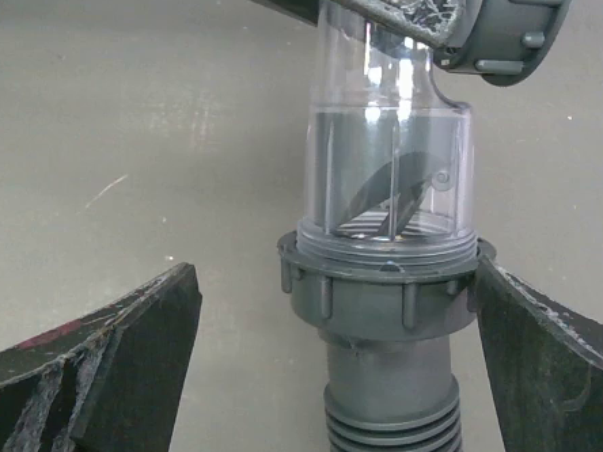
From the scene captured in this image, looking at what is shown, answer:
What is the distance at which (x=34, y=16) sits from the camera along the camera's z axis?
0.31 metres

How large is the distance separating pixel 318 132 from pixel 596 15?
361 millimetres

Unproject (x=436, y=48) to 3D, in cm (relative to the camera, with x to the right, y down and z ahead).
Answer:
(3.4, -4.5, 13.0)

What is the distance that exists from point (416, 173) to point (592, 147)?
0.28 meters

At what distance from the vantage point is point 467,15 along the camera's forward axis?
131mm

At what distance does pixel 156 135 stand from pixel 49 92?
62 mm

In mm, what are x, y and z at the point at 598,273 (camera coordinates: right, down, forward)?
(196, 32, 335)

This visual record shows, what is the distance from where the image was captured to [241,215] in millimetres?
304

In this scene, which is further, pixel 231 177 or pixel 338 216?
pixel 231 177

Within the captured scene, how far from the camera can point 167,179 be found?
302 mm

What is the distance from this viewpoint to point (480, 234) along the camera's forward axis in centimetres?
32.7

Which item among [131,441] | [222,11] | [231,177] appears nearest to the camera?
[131,441]

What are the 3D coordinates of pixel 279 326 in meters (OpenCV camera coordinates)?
(-0.011, 0.054, 0.293)

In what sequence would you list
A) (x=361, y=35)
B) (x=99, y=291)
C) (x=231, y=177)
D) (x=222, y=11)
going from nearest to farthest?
(x=361, y=35)
(x=99, y=291)
(x=231, y=177)
(x=222, y=11)

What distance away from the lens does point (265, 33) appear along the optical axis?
1.101ft

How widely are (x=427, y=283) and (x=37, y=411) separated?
0.10 metres

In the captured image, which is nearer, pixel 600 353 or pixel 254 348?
pixel 600 353

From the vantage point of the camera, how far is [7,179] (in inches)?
11.35

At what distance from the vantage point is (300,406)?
28.5cm

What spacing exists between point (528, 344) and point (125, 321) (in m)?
0.08

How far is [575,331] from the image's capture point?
9.4 centimetres

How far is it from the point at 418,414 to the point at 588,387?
0.08 m

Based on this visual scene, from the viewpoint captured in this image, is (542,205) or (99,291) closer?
(99,291)
